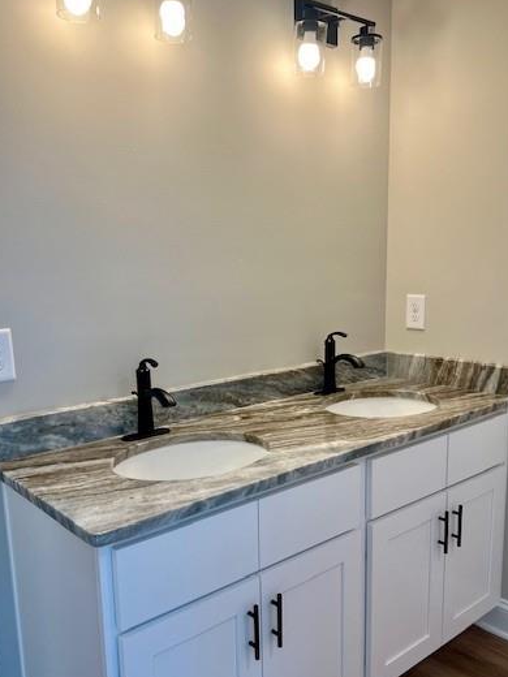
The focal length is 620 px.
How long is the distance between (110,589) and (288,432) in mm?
660

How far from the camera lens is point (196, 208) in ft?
5.75

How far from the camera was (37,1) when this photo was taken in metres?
1.43

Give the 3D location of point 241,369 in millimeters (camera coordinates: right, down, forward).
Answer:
(-38, 95, 1905)

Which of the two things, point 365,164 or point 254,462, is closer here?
point 254,462

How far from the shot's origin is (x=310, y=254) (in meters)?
2.06

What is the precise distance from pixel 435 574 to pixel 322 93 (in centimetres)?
153

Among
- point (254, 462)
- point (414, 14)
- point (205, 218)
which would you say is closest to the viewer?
point (254, 462)

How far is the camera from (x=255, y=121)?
187cm

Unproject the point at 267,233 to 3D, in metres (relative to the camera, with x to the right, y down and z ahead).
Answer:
(0.04, -0.32, 1.93)

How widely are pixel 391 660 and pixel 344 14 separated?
74.9 inches

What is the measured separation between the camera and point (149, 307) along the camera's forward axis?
168cm

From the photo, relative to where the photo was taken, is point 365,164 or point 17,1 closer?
point 17,1

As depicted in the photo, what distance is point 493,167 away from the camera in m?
1.97

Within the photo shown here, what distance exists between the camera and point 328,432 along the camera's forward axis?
160cm

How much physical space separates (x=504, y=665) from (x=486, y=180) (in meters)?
1.54

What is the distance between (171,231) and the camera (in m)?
1.71

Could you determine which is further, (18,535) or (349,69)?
(349,69)

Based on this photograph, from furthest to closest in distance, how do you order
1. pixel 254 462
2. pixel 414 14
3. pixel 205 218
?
pixel 414 14 → pixel 205 218 → pixel 254 462

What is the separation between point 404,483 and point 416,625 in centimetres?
44

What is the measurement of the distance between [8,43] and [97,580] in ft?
3.78

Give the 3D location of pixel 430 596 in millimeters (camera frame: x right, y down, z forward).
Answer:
(508, 744, 1750)

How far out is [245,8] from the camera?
1.81 m
